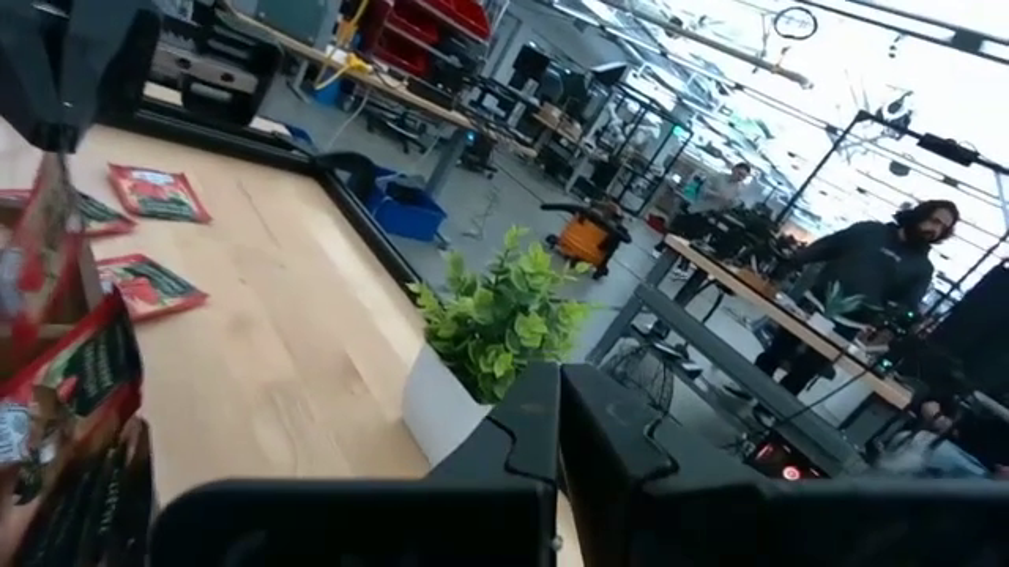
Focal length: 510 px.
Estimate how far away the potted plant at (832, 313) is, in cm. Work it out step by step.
True size ≈ 18.7 cm
Opposite edges: (821, 333), (844, 296)
Apparent size = √((844 - 821)² + (333 - 296)²) = 44 px
Distance from the camera = focal length × true size / apparent size = 510 × 18.7 / 44 = 216.8 cm
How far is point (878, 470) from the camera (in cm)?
210.9
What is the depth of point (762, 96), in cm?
412.9
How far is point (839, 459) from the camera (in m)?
1.90
